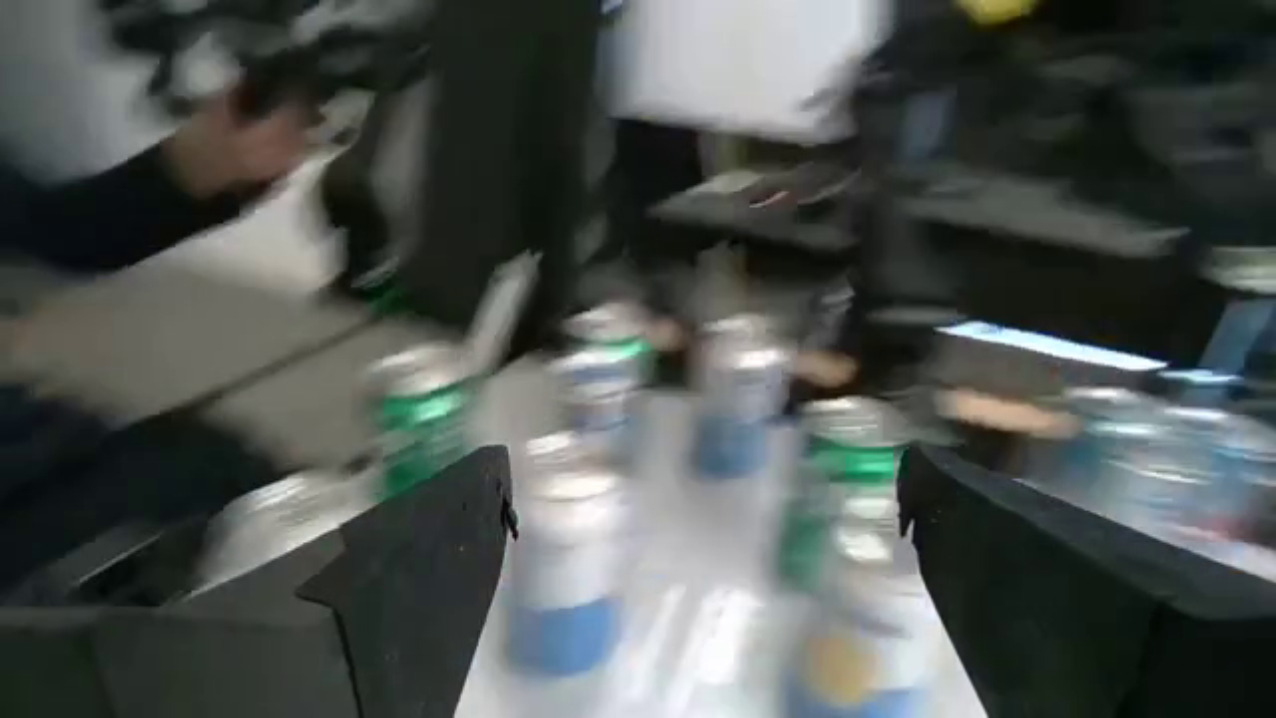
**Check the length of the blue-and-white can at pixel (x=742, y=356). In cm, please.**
12.9

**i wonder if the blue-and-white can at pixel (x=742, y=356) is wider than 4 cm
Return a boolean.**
true

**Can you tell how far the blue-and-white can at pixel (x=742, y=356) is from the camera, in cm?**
49.4

